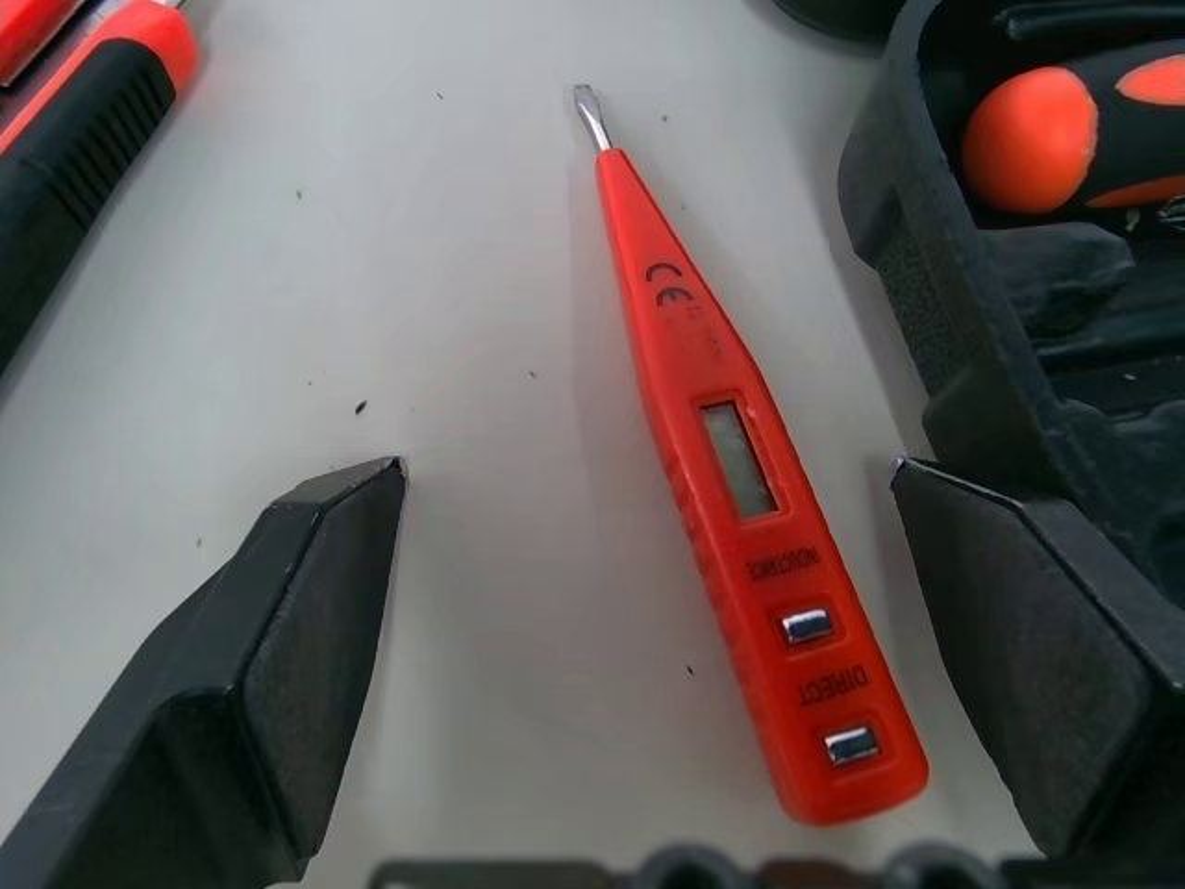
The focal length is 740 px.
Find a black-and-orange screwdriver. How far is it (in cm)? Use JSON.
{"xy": [1084, 134], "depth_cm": 10.8}
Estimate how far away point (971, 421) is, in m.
0.10
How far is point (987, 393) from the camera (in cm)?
9.0
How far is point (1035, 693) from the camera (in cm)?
6.9
